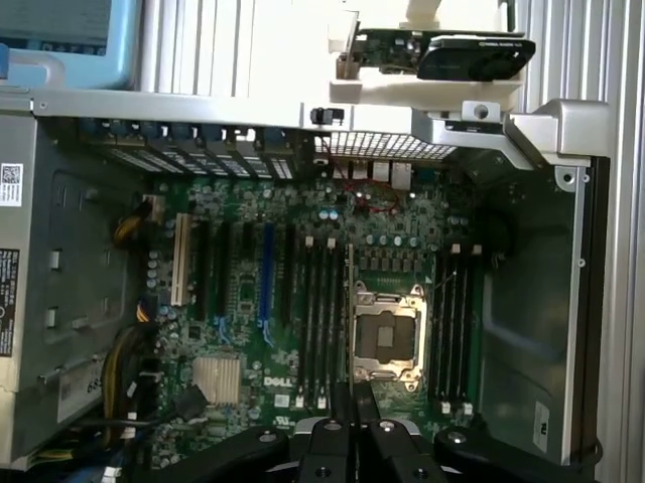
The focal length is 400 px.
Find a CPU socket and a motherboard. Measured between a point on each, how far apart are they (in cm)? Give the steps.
CPU socket: at (390, 321), depth ≈ 37.9 cm
Motherboard: at (294, 287), depth ≈ 38.1 cm
Offset across the image ≈ 9.7 cm
Depth offset = 38.1 - 37.9 = 0.2 cm
Distance = √(offset across the image² + depth offset²) = √(9.7² + 0.2²) = 9.7 cm
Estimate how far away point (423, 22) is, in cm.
39.5
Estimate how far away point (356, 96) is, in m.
0.387
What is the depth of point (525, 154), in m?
0.246
